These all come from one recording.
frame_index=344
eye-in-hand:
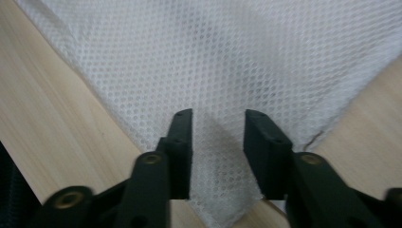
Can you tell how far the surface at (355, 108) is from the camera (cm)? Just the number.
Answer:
12.0
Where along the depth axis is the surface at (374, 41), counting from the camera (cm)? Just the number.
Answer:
12.2
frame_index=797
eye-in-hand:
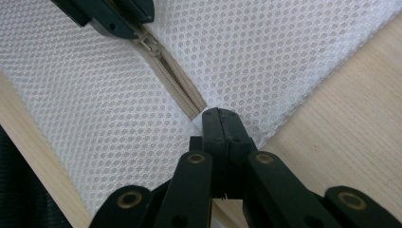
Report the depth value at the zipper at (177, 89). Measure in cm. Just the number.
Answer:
11.7
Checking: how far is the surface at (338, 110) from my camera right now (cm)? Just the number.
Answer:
10.5
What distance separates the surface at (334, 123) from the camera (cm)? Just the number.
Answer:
10.4
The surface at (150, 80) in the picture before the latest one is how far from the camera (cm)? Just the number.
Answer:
13.4
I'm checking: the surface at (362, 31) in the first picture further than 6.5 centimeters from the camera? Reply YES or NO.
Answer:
YES.
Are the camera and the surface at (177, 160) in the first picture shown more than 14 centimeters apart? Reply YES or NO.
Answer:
NO.
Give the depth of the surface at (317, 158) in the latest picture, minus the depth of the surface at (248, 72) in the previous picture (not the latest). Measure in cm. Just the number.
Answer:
-2.4
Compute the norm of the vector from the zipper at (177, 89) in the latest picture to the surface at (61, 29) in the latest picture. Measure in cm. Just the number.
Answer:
8.9
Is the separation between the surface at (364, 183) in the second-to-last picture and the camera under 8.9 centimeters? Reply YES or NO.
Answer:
NO.
